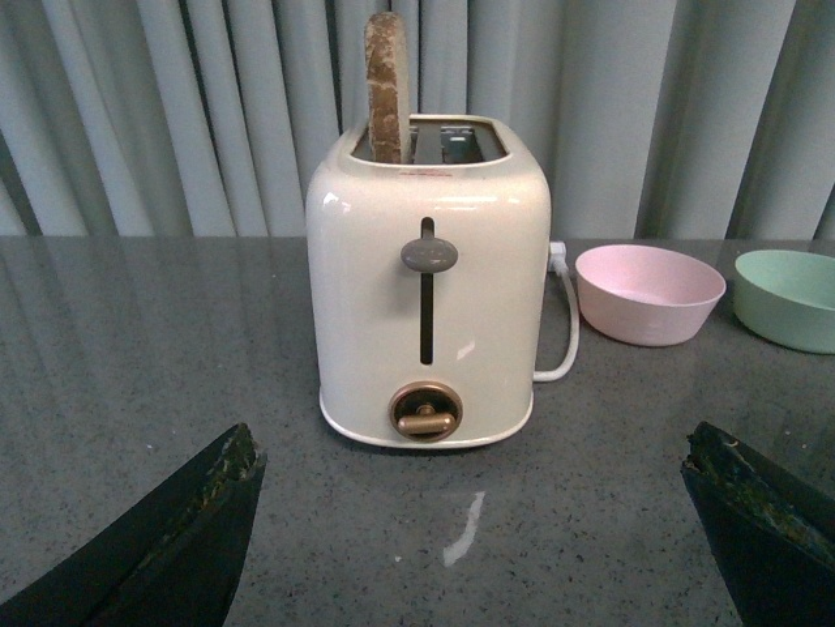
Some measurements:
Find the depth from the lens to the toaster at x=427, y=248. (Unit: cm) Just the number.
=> 22.0
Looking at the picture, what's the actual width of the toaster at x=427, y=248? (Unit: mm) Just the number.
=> 118
